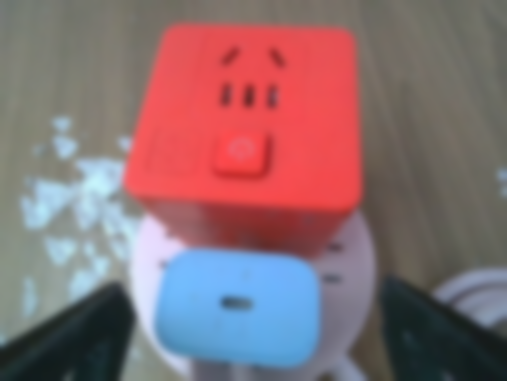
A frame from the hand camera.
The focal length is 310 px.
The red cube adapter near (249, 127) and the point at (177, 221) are 3.5 cm apart.
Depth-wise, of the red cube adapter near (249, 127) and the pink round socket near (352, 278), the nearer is the red cube adapter.
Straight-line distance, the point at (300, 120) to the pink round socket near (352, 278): 7.3 cm.
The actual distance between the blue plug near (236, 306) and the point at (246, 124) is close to 4.8 cm.
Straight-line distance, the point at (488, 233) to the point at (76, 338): 18.1 cm.
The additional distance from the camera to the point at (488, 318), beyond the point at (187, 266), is 4.2 cm.
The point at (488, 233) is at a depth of 15.5 cm.
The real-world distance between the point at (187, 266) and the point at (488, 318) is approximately 12.6 cm.
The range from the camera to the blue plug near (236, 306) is 8.2 cm.
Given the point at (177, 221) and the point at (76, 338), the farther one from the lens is the point at (177, 221).
